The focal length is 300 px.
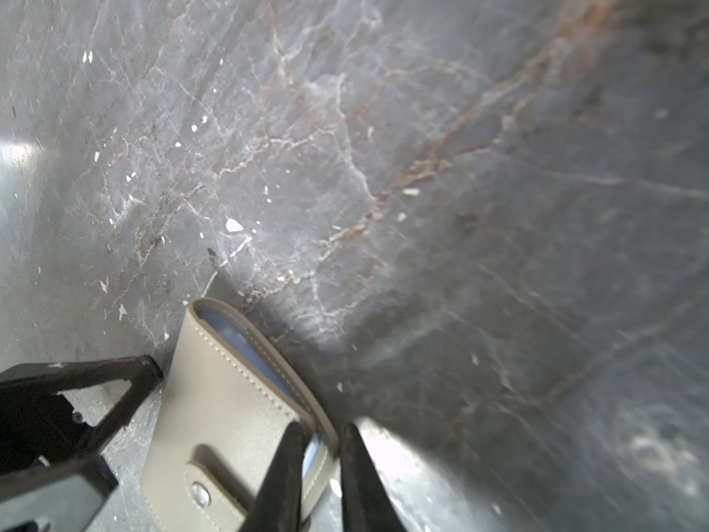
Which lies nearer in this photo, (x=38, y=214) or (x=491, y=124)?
(x=491, y=124)

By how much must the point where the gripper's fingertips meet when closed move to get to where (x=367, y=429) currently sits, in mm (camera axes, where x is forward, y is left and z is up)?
(10, -13, -2)

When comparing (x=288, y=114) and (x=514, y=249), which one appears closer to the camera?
(x=514, y=249)

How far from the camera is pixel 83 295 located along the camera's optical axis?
0.630ft

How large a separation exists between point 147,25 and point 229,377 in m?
0.158

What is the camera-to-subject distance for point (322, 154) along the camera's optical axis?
101 millimetres

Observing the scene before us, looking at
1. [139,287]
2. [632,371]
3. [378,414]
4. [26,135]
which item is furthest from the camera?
[26,135]

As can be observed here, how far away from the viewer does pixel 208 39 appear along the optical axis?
0.118m

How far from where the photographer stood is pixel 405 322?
95 mm

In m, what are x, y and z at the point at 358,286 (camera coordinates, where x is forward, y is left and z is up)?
(0.101, -0.001, -0.007)

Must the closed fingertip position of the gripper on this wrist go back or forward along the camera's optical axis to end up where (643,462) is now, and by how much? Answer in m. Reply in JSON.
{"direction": "back", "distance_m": 0.020}

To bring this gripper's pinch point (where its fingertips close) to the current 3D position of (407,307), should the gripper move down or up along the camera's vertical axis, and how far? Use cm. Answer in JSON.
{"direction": "up", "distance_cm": 3.9}

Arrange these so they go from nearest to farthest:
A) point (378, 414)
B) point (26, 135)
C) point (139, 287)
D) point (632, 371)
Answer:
point (632, 371) < point (378, 414) < point (139, 287) < point (26, 135)

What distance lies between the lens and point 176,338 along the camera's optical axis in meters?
0.149

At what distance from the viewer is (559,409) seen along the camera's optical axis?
0.081 meters

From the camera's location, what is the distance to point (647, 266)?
2.80 inches

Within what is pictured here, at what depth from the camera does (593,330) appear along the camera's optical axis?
0.250ft

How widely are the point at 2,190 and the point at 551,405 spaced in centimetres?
42.3

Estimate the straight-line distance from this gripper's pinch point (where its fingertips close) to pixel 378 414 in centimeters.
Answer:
1.9

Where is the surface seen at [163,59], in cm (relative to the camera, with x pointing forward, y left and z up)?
(13.1, 9.0, 9.0)

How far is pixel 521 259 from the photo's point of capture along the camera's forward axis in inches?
3.17

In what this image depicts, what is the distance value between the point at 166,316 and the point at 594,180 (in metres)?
0.178

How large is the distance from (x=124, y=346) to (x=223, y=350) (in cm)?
11.4

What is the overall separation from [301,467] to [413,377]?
4.1 centimetres

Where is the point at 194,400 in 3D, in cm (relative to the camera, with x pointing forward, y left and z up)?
(11.8, 6.7, -5.2)

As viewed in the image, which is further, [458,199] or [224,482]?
[224,482]
